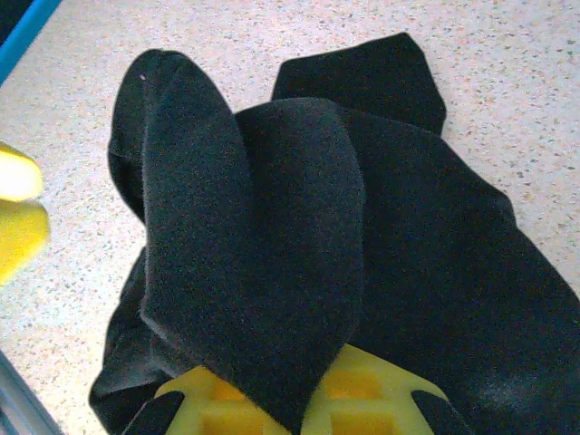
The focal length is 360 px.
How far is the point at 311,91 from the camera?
290 millimetres

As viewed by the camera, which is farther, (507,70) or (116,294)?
(116,294)

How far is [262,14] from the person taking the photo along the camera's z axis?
0.355 metres

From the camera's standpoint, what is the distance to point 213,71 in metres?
0.354

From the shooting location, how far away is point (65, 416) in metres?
0.293

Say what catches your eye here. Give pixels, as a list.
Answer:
- t-shirt (299, 227)

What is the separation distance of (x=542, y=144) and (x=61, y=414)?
1.386 ft

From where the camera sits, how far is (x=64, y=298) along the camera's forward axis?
1.086 ft

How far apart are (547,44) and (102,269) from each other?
15.87 inches

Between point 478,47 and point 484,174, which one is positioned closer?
point 484,174

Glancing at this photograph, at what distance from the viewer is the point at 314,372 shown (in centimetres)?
6.9

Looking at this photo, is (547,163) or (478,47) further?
(478,47)

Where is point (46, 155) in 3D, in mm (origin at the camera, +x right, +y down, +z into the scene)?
(-282, -76, 405)

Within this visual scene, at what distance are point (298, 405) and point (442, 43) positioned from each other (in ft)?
0.990

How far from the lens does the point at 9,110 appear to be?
45.8 cm

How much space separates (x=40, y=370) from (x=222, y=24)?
37.8 centimetres

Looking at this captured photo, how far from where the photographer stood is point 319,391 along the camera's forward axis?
0.212 feet

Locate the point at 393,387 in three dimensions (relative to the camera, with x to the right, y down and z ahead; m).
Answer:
(0.019, 0.030, 0.064)
